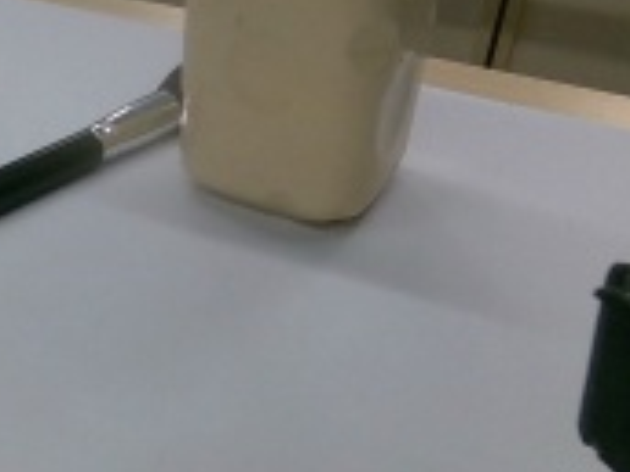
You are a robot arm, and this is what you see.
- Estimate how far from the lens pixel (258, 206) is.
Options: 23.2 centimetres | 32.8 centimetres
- 32.8 centimetres
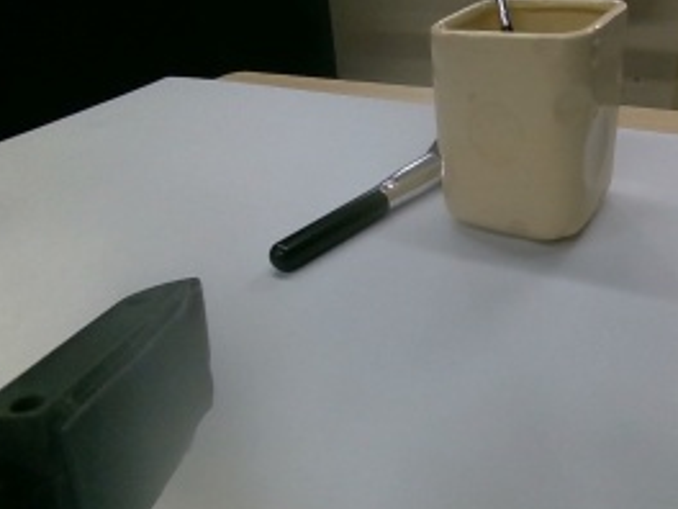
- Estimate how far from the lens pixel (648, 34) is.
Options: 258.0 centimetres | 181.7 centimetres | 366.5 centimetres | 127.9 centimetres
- 127.9 centimetres
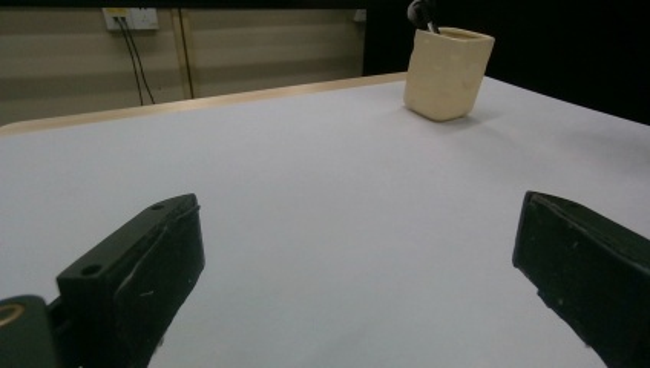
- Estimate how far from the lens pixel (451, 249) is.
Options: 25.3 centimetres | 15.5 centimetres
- 25.3 centimetres
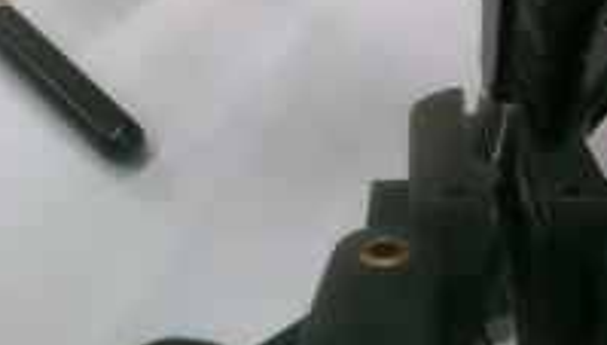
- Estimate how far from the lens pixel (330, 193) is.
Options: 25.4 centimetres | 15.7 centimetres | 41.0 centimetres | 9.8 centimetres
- 25.4 centimetres
